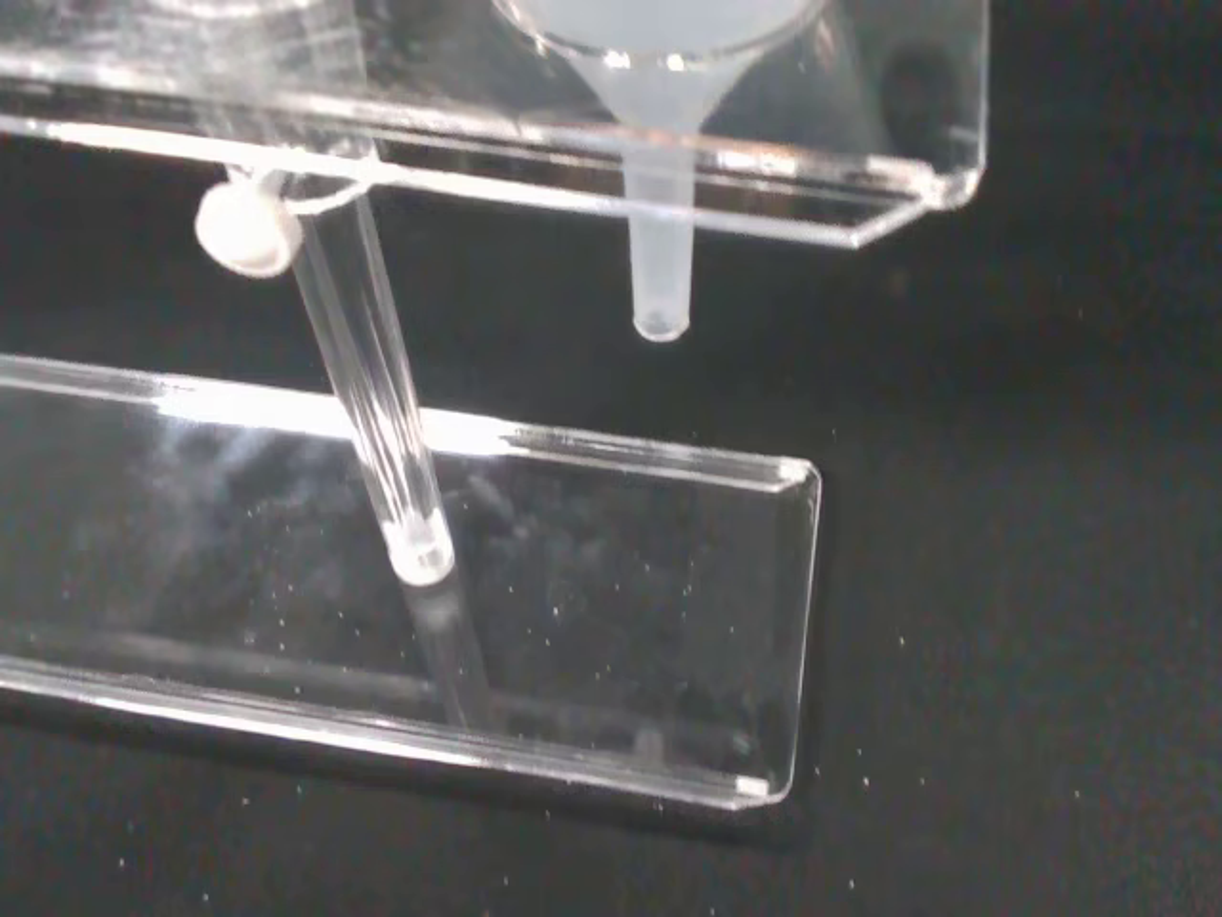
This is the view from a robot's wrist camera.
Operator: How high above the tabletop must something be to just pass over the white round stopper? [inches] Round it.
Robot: 6 inches
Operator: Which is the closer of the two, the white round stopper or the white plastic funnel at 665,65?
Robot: the white plastic funnel
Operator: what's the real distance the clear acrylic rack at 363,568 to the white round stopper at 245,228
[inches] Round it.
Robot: 6 inches
